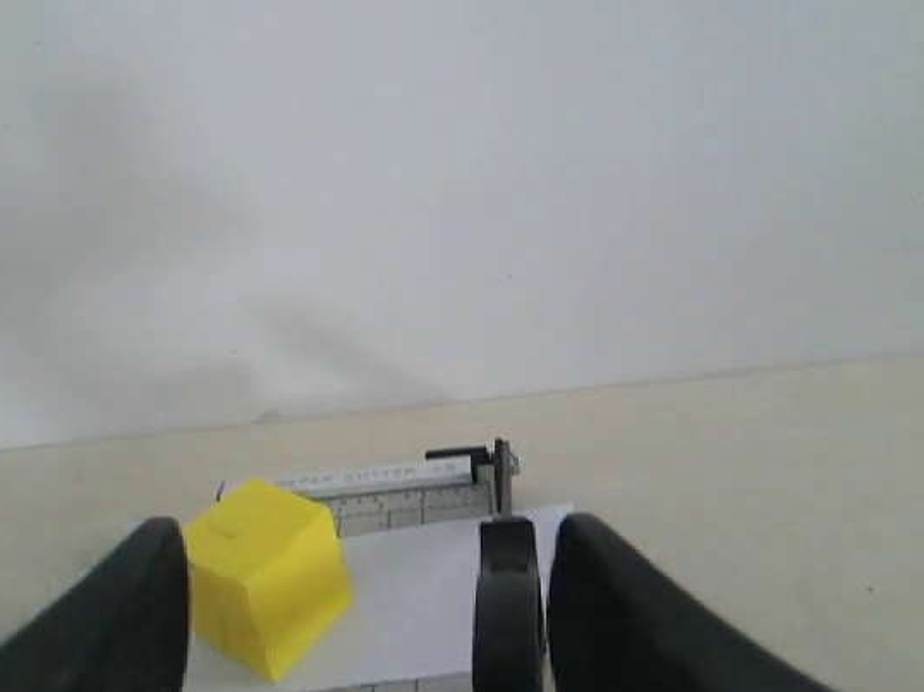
jaw tip to the paper located at (x=406, y=629) distance (inches) = 12.7
jaw tips to the yellow cube forward along the gripper's axis (inches) = 9.4
the yellow cube L/R of the gripper = left
